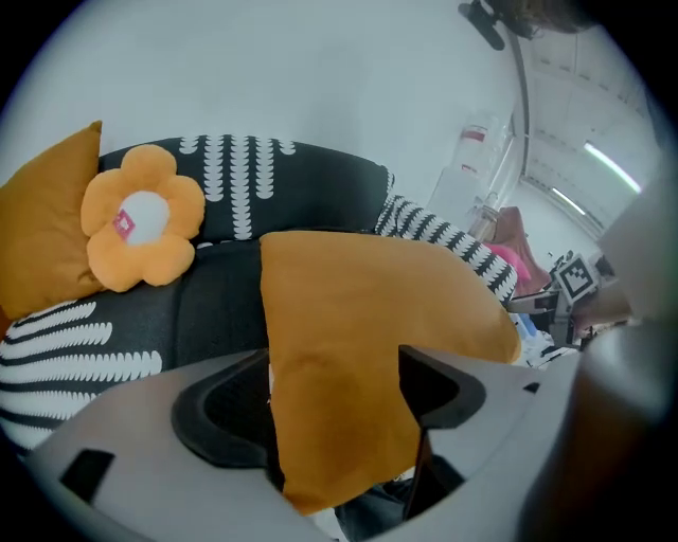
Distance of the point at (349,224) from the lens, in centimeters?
60

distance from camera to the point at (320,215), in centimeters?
52

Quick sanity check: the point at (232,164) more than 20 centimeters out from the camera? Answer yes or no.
Yes.

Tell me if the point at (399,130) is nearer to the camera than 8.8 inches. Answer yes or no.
No.

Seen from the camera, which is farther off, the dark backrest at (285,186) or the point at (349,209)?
point at (349,209)

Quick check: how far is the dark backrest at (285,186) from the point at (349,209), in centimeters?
25

